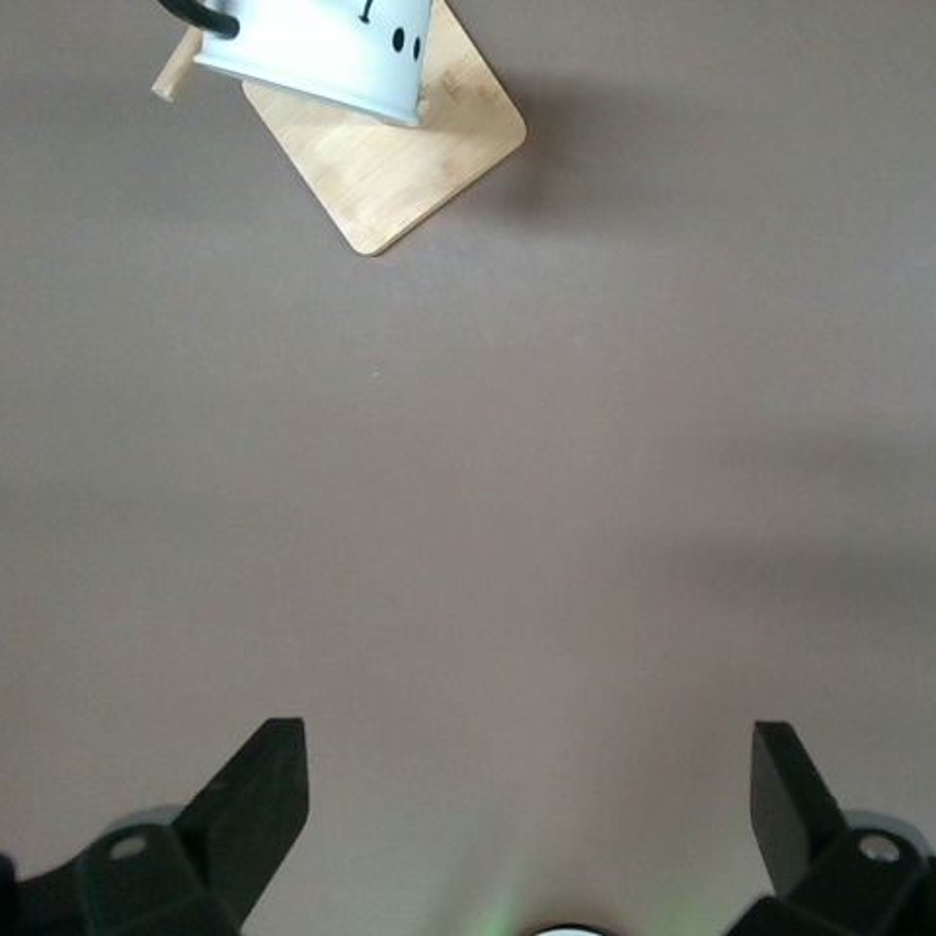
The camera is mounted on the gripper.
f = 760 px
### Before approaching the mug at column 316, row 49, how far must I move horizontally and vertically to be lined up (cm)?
9.5 centimeters to the left; 22.1 centimeters up

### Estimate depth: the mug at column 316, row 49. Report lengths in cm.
Around 30.1 centimeters

